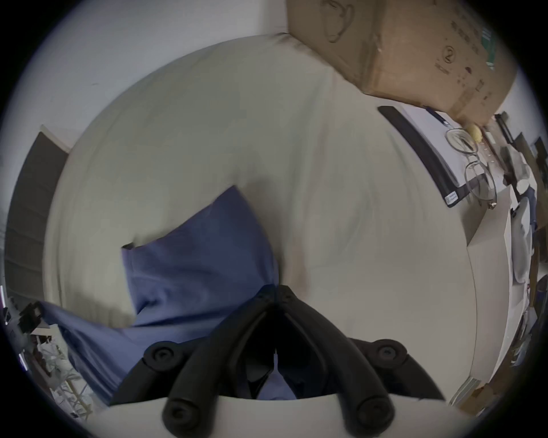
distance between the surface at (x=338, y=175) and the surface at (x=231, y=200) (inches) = 4
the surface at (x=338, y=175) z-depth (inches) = 5
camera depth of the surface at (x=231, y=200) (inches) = 5
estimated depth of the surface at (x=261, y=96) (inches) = 7
